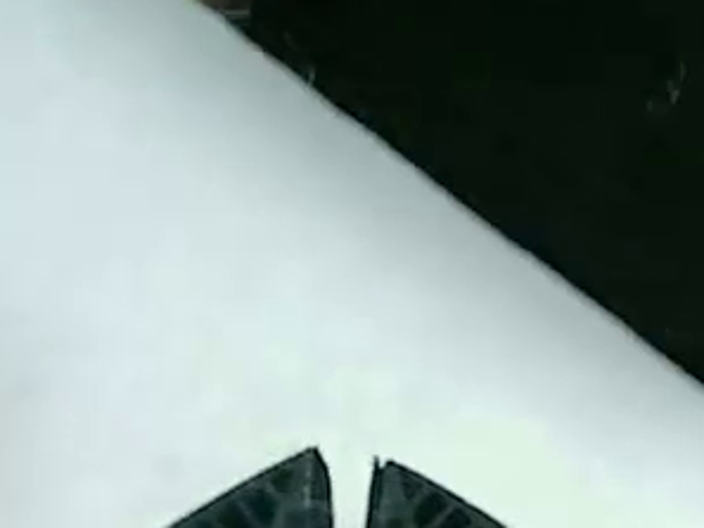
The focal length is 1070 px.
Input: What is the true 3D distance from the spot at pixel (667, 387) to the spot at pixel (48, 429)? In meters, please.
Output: 0.251 m
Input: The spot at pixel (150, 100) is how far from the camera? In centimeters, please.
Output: 41.2 cm
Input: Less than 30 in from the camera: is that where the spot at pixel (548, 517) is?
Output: Yes
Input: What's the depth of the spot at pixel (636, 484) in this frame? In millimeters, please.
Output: 399 mm
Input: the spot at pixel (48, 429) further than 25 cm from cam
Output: Yes
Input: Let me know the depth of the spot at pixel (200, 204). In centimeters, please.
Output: 39.1 cm
